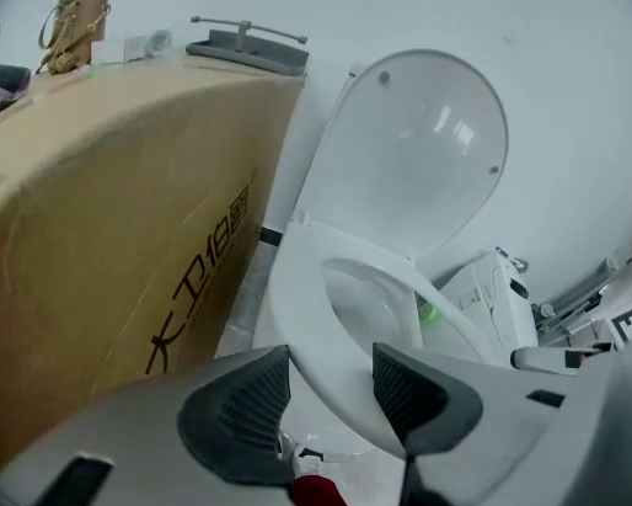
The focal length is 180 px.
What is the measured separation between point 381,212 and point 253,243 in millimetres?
496

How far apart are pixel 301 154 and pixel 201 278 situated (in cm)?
46.0

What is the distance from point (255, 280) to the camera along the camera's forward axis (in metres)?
0.728

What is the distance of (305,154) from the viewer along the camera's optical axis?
539 mm

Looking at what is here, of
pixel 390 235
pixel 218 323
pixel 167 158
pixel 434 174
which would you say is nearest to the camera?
pixel 167 158

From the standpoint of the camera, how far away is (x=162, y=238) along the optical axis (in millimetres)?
149

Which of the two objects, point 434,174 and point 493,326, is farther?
point 493,326

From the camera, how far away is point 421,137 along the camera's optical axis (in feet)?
0.842

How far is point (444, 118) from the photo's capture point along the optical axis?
228mm

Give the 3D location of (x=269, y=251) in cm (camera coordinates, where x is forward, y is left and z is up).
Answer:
(83.0, 20.8, 0.6)

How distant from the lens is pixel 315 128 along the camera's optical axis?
47.9cm

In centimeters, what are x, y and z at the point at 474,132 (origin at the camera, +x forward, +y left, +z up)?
(22.8, -27.2, 21.5)

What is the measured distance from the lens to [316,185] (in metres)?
0.339

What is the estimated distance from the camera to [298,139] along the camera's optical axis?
51.0 cm

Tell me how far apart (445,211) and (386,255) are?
0.167m

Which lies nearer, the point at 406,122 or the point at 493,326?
the point at 406,122

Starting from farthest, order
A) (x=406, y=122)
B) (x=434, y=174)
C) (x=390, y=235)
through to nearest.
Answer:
(x=390, y=235) → (x=434, y=174) → (x=406, y=122)

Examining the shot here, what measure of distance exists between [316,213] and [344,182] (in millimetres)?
90

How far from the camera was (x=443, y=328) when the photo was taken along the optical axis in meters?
0.716

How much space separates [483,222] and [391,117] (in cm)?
67.8

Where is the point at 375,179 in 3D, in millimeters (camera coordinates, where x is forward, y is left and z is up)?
(320, -109, 138)

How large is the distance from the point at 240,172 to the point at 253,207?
0.596 ft

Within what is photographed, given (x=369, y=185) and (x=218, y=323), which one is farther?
(x=218, y=323)
